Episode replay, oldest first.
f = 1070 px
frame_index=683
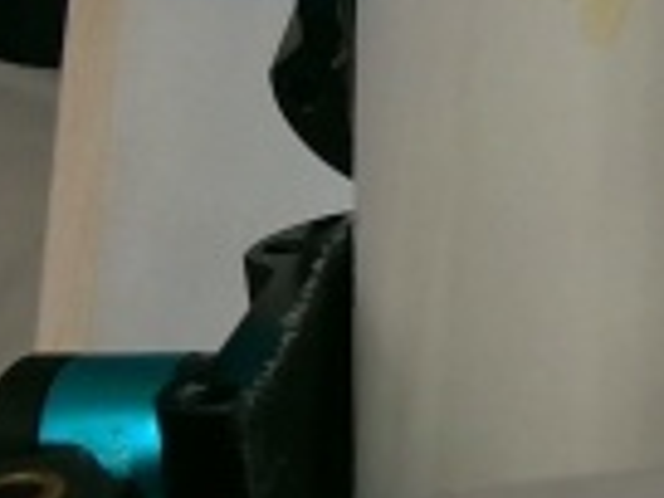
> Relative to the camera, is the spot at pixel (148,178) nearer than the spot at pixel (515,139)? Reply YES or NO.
NO.
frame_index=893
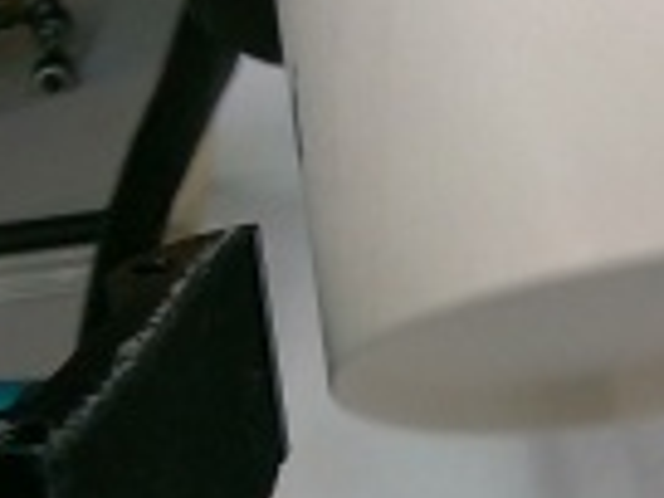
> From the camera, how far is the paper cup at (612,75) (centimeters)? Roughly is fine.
8 centimetres.
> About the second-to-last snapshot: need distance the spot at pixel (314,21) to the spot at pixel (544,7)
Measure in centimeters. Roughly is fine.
5 centimetres.
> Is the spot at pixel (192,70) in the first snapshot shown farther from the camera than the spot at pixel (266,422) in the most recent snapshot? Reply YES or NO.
YES.
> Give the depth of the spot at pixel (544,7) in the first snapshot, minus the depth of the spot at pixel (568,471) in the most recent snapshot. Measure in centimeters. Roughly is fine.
-16 centimetres.
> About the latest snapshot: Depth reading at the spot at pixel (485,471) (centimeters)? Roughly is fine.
24 centimetres.
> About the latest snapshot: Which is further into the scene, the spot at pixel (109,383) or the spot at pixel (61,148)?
The spot at pixel (61,148).
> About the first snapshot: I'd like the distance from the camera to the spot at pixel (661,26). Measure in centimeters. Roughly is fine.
7 centimetres.
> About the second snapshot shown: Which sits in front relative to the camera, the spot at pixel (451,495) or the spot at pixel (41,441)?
The spot at pixel (41,441).
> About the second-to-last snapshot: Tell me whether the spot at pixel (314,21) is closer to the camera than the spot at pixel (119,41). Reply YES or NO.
YES.
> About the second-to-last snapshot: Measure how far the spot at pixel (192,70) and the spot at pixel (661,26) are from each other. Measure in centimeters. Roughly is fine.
18 centimetres.
